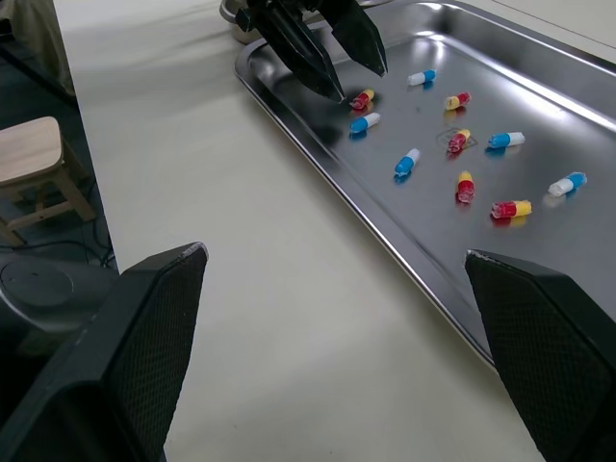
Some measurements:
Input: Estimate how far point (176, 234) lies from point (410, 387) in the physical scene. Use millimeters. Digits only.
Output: 135
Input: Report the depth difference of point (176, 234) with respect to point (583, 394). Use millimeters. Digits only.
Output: 138
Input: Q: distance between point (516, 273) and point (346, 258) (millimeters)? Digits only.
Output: 106
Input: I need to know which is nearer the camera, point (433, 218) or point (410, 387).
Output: point (410, 387)
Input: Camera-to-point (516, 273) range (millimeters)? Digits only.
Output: 79
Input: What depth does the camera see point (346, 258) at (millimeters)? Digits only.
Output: 182
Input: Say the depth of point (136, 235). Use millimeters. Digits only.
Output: 200
